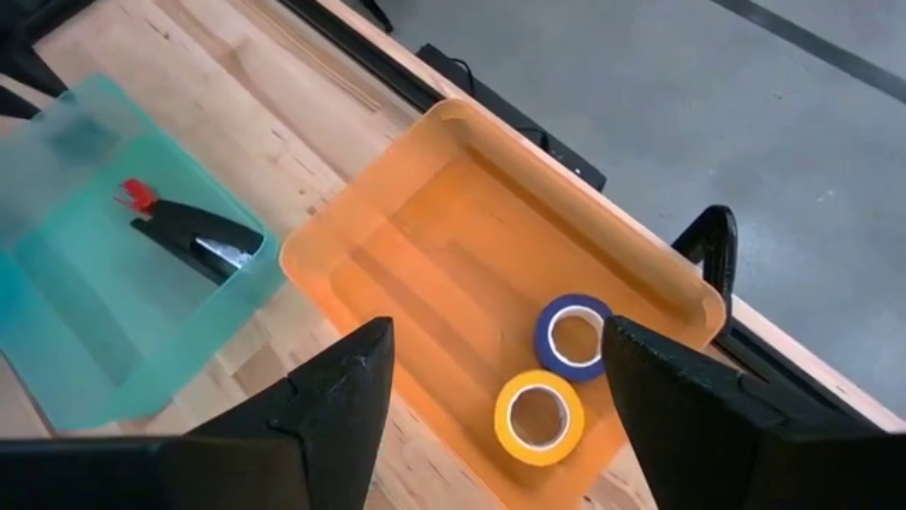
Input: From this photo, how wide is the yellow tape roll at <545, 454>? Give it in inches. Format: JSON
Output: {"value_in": 2.4}
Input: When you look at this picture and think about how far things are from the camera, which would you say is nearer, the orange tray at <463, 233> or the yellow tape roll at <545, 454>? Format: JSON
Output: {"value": "yellow tape roll"}
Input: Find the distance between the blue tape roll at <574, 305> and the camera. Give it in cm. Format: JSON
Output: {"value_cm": 33.9}
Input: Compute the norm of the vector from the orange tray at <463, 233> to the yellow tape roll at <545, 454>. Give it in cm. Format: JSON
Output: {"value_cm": 18.1}
